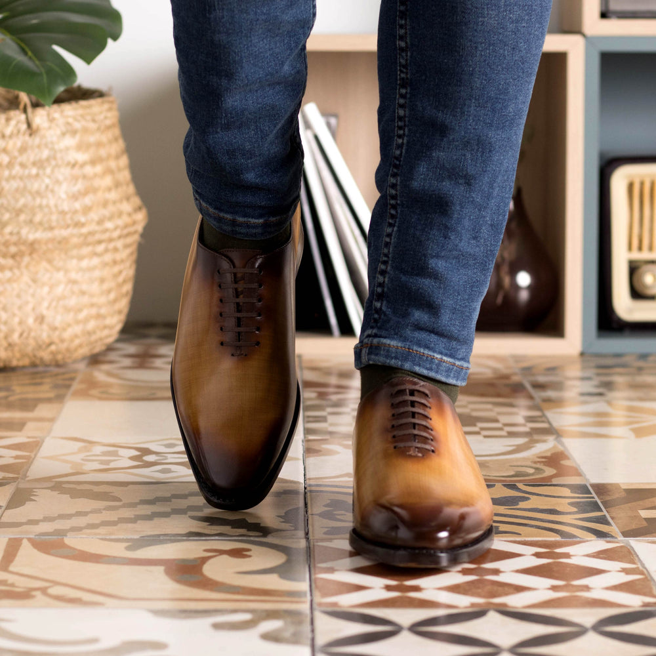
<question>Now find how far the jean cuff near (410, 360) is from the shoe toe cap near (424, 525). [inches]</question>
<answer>5.5 inches</answer>
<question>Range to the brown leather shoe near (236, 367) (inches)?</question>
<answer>43.7 inches</answer>
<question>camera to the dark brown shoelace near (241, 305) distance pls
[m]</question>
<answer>1.124 meters</answer>
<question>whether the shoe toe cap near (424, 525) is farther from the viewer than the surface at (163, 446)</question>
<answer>No</answer>
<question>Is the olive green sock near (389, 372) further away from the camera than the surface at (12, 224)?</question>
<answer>No</answer>
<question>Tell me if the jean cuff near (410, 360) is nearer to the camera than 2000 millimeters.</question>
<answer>Yes</answer>
